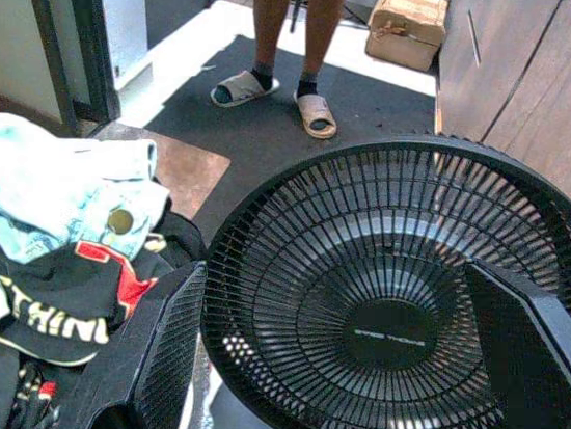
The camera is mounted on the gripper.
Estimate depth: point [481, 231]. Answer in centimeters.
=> about 30.6 cm
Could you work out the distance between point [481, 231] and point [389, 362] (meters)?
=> about 0.142 m
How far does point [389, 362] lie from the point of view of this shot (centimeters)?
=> about 36.8 cm
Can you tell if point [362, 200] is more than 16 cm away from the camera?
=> yes
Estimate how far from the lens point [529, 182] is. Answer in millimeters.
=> about 283 mm
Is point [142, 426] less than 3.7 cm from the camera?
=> no
